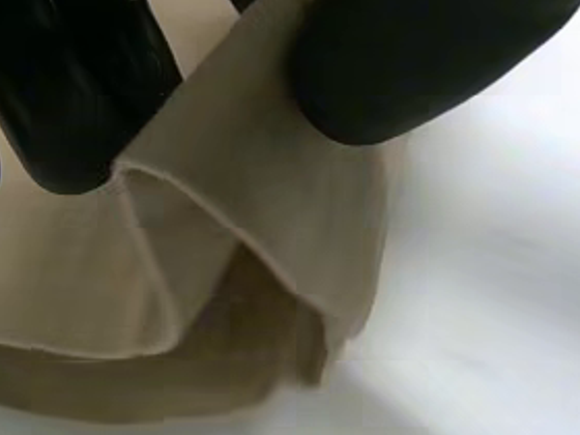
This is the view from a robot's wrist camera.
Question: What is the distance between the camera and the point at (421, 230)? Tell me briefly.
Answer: Close to 12.9 inches.

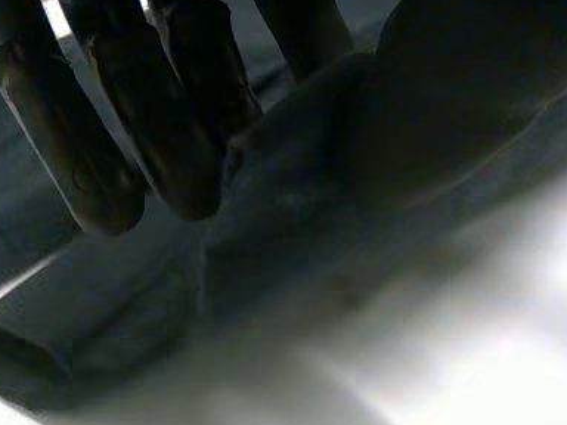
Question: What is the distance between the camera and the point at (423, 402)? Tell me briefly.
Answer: Close to 10.8 inches.

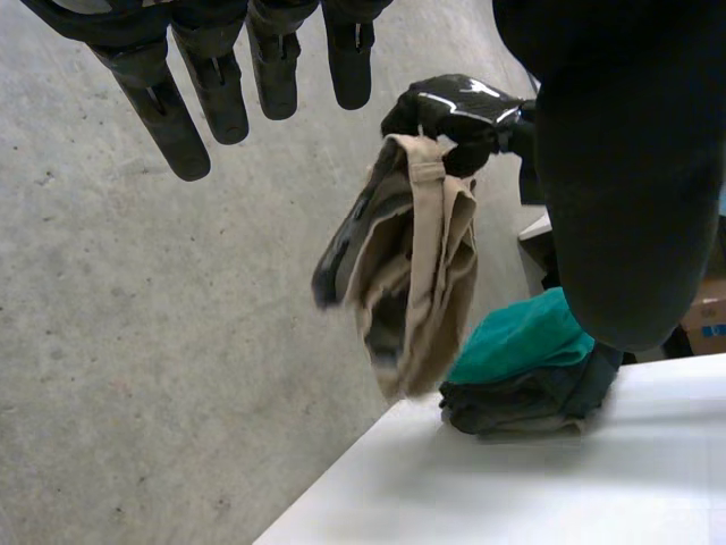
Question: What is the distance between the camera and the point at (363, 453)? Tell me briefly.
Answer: Close to 30.3 inches.

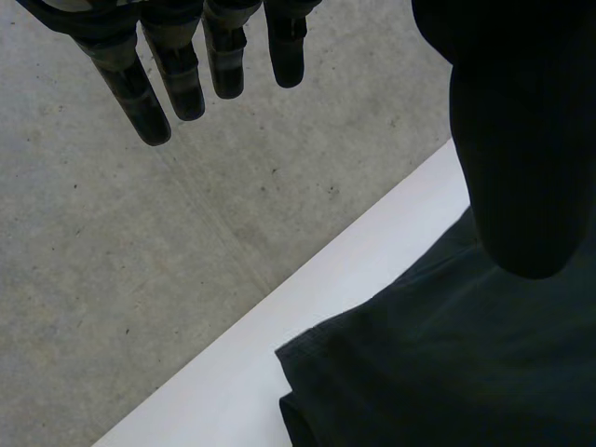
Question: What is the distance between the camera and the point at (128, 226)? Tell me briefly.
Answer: Close to 22.0 inches.

